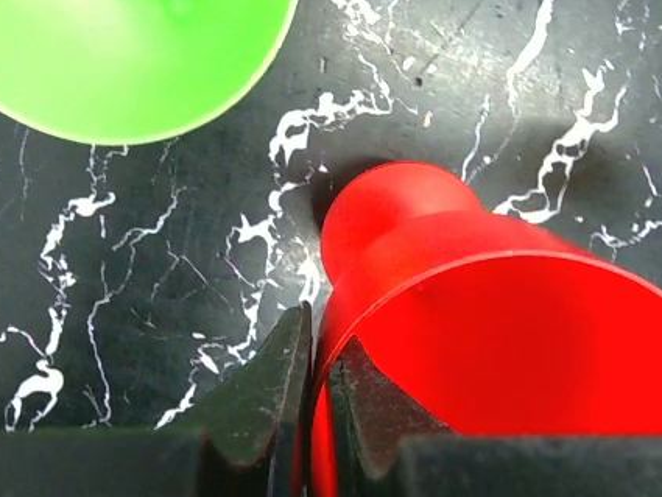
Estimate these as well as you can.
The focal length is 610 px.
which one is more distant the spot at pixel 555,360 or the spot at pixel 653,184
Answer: It would be the spot at pixel 653,184.
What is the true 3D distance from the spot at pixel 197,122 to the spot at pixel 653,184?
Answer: Roughly 27.3 cm.
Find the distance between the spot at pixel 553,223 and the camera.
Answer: It's 32.0 cm away.
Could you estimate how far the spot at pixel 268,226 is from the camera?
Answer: Roughly 30.7 cm.
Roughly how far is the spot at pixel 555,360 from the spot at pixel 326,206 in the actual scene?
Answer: About 16.7 cm.
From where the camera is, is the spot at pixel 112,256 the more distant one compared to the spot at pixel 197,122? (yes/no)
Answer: yes
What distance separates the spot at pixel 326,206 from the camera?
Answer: Roughly 30.7 cm from the viewpoint.
